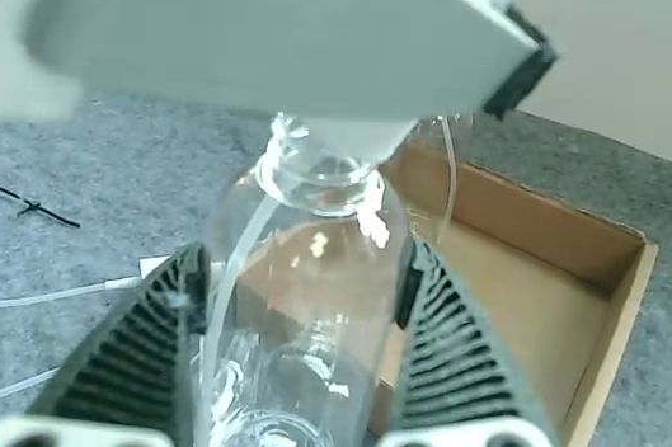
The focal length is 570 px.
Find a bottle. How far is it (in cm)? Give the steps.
Location: (313, 221)
Edge pixels: (212, 281), (398, 287)
Apparent size = sqrt((398 - 212)^2 + (287 - 281)^2) = 186 px
Actual size ≈ 3.7 cm
Depth = focal length * actual size / apparent size = 570 * 3.7 / 186 = 11.3 cm
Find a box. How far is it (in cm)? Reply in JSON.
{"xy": [558, 273], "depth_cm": 32.4}
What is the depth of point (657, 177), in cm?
41.2
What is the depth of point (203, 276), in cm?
11.3
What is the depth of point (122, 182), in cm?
37.1
